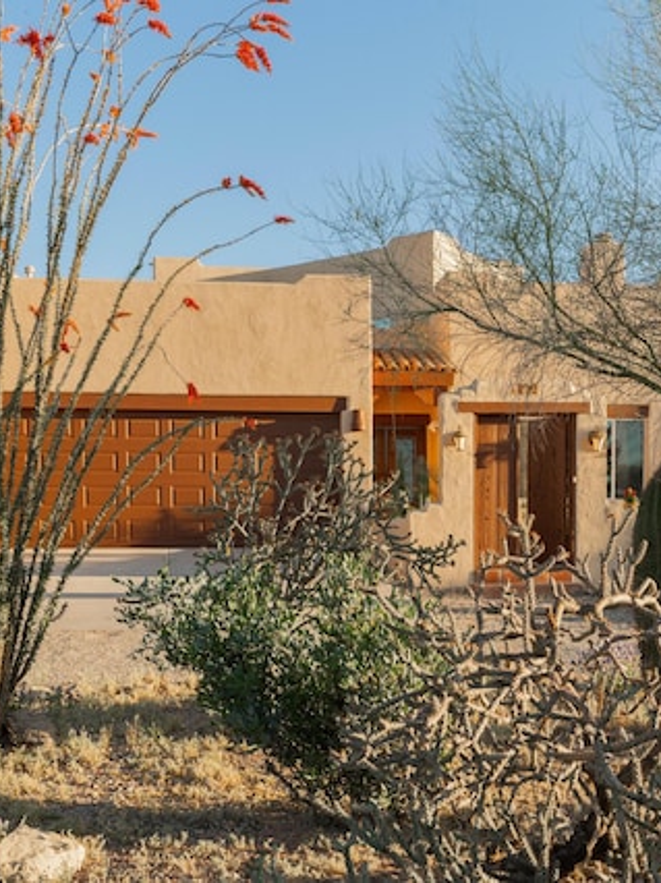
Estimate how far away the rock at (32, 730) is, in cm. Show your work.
Endpoints: (9, 729), (54, 729)
True size: about 25.0 cm
Size in the image = 54 - 9 = 45 px
Focal length: about 1150 px
Depth = focal length * true size / size in the image = 1150 * 25.0 / 45 = 638.9 cm
